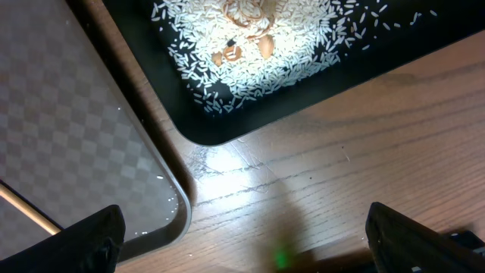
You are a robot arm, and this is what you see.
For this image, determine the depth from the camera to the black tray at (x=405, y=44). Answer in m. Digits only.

0.178

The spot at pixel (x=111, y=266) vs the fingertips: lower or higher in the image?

lower

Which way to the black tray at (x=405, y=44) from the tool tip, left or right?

right

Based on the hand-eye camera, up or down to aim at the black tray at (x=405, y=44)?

up

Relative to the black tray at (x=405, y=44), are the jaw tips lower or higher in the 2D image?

lower

